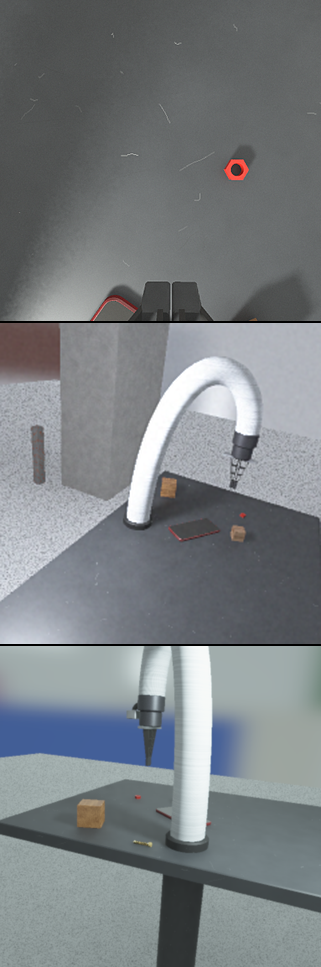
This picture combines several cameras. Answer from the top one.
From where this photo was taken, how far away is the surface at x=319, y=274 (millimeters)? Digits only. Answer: 229
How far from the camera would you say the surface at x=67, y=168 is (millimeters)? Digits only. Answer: 242
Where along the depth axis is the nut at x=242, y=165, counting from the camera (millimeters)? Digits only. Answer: 227
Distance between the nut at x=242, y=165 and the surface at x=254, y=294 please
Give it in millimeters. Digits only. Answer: 108
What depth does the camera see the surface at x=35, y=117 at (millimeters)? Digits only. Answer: 244
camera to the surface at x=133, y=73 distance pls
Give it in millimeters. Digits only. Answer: 242
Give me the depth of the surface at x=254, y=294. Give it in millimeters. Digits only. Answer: 231
